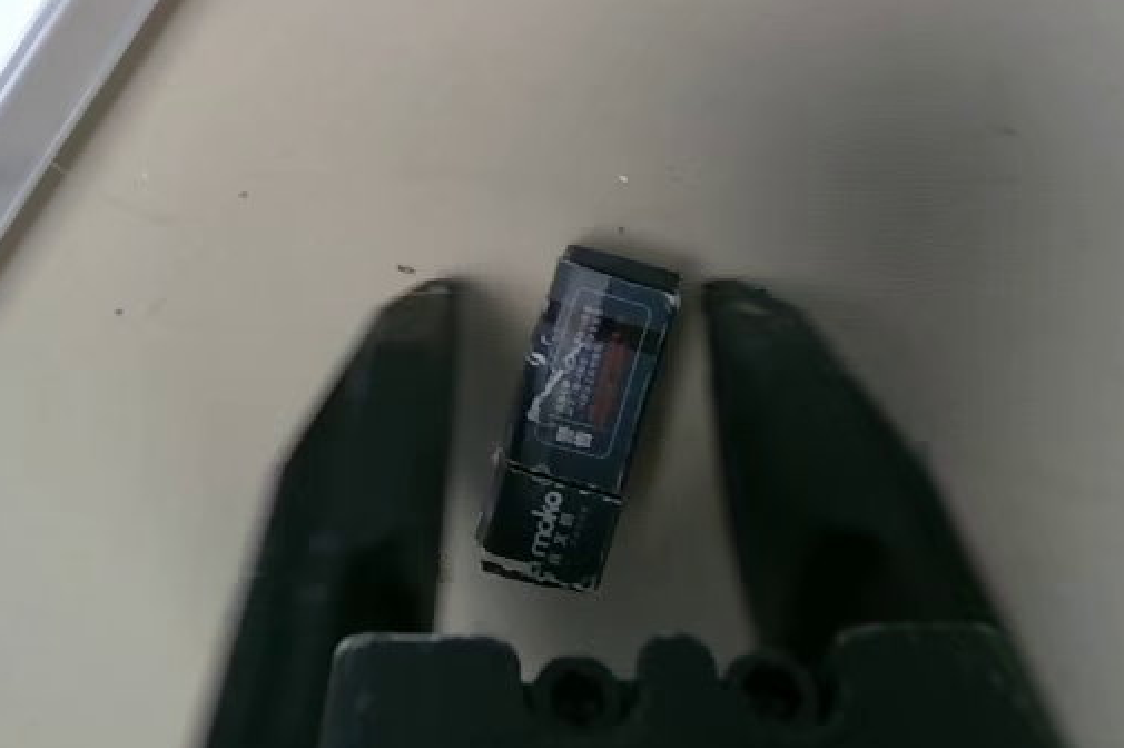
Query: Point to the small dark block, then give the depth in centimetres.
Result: (584,417), 11.0 cm
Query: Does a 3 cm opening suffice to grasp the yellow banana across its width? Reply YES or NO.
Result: not in the image
